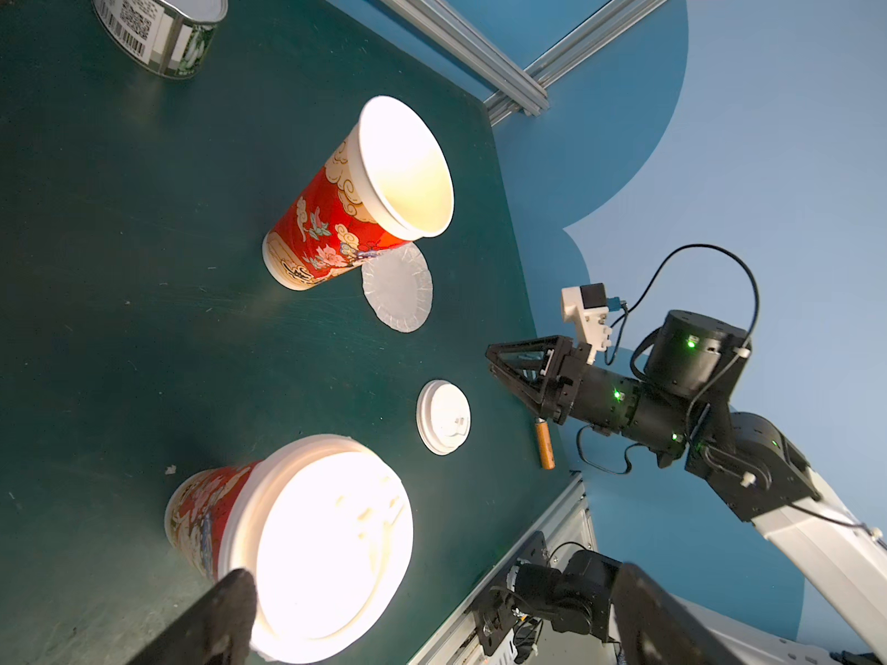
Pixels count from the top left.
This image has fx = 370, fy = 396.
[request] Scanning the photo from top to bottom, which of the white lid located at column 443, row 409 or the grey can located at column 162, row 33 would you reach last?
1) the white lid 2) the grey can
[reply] 1
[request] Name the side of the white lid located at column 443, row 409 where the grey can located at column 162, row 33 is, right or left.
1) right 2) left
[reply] 2
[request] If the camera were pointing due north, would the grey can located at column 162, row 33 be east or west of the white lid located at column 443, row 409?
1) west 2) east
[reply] 1
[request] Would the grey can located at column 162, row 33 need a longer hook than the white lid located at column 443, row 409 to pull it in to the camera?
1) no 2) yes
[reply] 1
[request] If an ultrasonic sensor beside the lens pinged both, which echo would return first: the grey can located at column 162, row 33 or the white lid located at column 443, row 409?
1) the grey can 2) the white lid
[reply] 1
